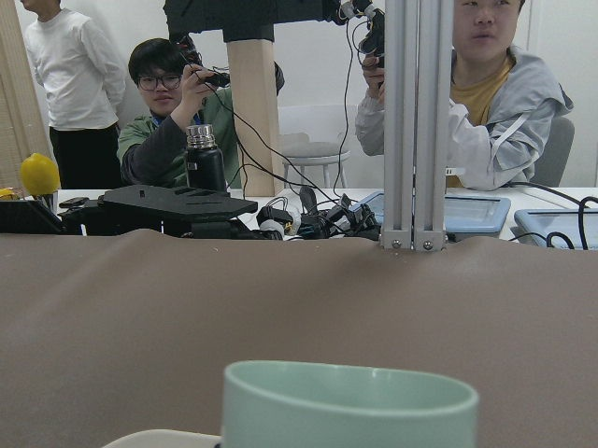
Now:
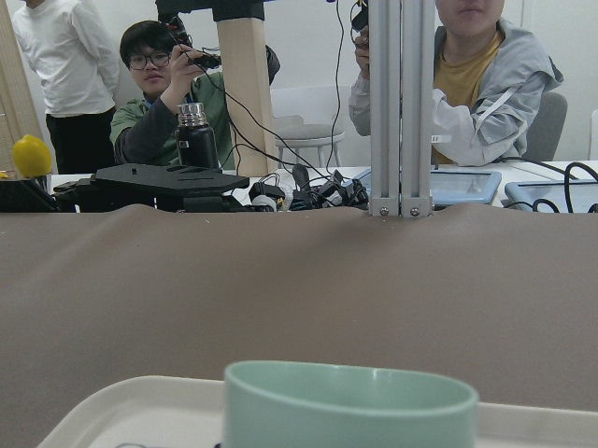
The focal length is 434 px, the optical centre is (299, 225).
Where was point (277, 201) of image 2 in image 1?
[284, 225]
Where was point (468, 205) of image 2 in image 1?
[482, 239]
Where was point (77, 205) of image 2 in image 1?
[83, 225]
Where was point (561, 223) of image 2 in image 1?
[578, 261]
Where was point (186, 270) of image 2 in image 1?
[194, 303]
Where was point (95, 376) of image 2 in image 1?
[101, 424]
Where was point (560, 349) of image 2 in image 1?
[586, 407]
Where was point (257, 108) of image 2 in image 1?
[265, 129]
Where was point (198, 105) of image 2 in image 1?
[207, 126]
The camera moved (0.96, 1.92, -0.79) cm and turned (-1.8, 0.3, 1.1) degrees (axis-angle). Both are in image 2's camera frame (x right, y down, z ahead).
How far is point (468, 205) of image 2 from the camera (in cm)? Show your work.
Match in image 1: (482, 239)
Lens distortion: small
With the camera's turn undone = (482, 239) rotated by (1.8, -0.3, -1.1) degrees = (479, 222)
Parallax in y = 222 - 205 = 17 px
Pixels from centre = 222 - 225 = -3 px
Depth = (focal length * move down - pixels from centre * move ahead) / parallax = (434 * 1.92 - (-3) * (-0.79)) / 17 = (833.28 - 2.37) / 17 = 830.91 / 17 = 48.9 cm
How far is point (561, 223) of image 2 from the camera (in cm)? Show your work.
Match in image 1: (578, 261)
Lens distortion: small
With the camera's turn undone = (578, 261) rotated by (1.8, -0.3, -1.1) degrees = (575, 242)
Parallax in y = 242 - 223 = 19 px
Pixels from centre = 242 - 225 = 17 px
Depth = (focal length * move down - pixels from centre * move ahead) / parallax = (434 * 1.92 - 17 * (-0.79)) / 19 = (833.28 - (-13.43)) / 19 = 846.71 / 19 = 44.6 cm
